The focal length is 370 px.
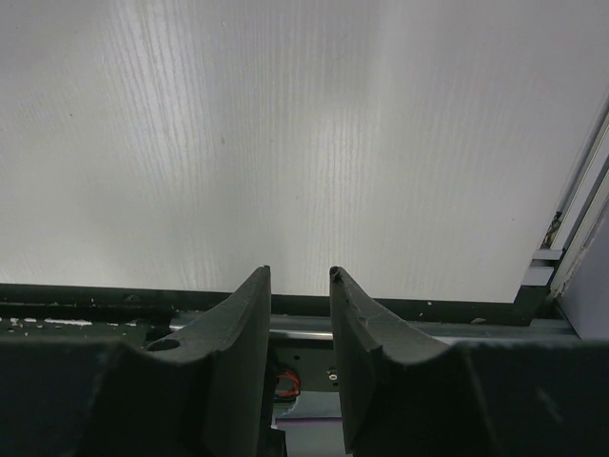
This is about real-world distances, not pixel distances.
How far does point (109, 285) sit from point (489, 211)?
0.32 metres

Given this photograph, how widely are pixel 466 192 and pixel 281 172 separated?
0.432ft

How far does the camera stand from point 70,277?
0.33 m

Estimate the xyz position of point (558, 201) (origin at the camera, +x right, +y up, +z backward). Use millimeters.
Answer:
(180, 20, -261)

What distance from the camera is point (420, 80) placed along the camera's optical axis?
0.22 m

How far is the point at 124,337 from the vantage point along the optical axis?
0.36 metres

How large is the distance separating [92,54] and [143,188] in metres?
0.09

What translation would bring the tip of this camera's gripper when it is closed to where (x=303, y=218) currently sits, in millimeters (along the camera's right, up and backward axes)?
(1, 25, -131)

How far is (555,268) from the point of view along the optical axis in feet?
1.08

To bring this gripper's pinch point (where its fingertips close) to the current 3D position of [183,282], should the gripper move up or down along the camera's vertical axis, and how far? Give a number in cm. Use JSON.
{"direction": "down", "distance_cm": 2.9}

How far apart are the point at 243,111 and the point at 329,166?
0.07m

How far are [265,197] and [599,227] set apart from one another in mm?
277

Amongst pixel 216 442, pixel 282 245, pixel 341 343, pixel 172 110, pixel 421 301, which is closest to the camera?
pixel 216 442

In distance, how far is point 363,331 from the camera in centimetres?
8.3

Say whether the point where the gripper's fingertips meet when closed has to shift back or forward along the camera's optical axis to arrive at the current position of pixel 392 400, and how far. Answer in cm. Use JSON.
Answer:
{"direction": "back", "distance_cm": 9.7}

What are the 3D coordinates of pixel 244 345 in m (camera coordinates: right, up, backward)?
(-0.013, -0.024, -0.079)

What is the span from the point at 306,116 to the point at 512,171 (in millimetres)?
144

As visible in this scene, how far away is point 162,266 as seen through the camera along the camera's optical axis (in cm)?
31.5

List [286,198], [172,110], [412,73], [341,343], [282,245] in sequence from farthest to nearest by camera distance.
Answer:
1. [282,245]
2. [286,198]
3. [172,110]
4. [412,73]
5. [341,343]

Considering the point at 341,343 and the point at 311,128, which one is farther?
the point at 311,128

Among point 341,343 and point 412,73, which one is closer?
point 341,343

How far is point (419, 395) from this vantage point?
0.147ft

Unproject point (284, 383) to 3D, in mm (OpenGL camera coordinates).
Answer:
(-20, -159, -384)

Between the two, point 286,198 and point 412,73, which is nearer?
point 412,73

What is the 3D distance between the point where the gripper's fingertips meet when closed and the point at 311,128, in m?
0.12

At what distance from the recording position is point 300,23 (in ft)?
0.68

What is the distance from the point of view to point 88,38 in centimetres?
21.8
